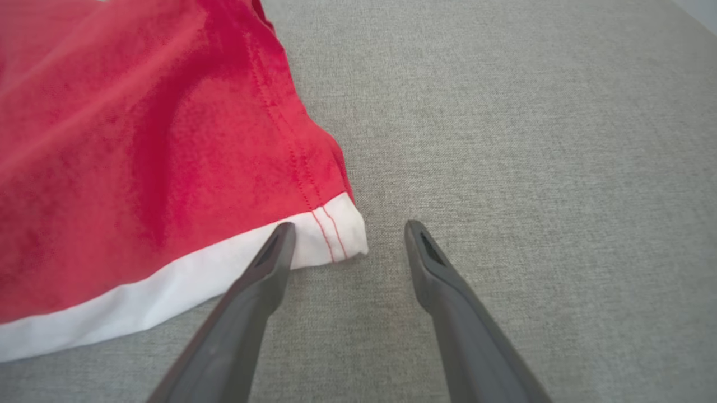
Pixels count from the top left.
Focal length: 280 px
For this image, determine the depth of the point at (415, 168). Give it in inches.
5.3 in.
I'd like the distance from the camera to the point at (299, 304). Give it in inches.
4.5 in.
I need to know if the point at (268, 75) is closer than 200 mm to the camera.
Yes.
